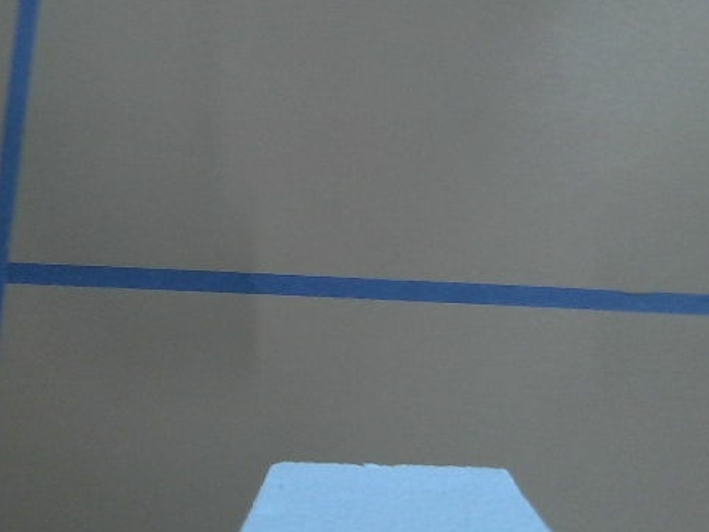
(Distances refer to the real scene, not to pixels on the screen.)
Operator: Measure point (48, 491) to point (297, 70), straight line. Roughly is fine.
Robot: Approximately 0.23 meters
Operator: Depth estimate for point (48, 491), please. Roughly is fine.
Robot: Approximately 0.31 meters
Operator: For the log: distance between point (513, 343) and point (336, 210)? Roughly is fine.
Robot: Approximately 0.11 meters
